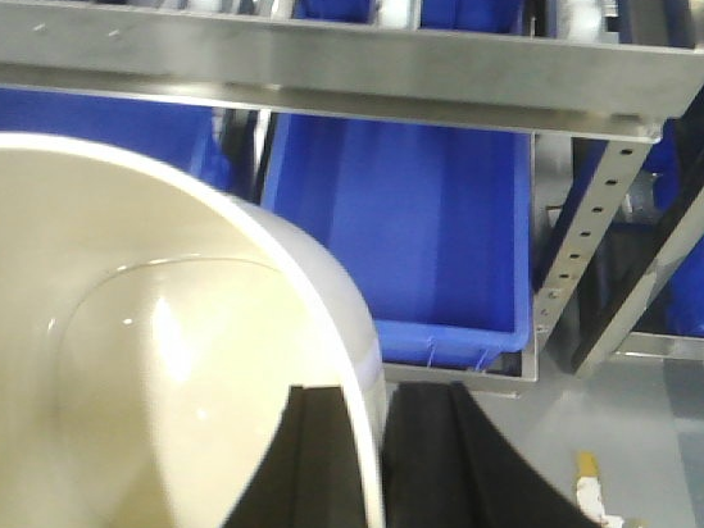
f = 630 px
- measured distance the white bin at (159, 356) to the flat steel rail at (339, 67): 350 millimeters
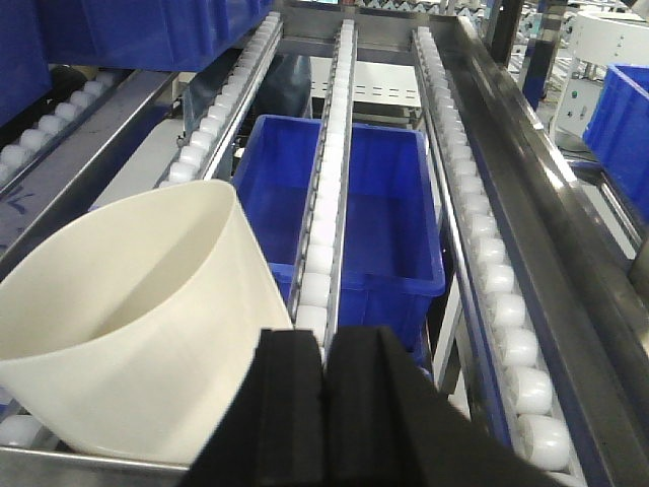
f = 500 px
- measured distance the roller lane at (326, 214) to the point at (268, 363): 350 millimeters
